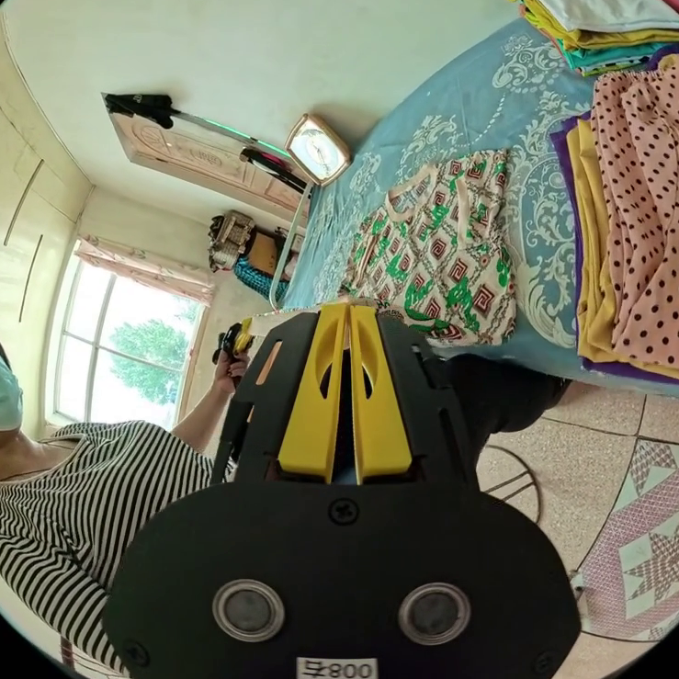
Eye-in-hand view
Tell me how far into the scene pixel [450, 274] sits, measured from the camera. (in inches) 18.7 in
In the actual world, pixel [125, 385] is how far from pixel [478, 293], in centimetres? 458.2 cm
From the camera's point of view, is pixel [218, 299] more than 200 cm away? yes
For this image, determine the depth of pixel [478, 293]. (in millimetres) 406 mm
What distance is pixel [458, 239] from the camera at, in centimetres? 47.5 cm
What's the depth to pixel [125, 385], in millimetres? 3171 mm
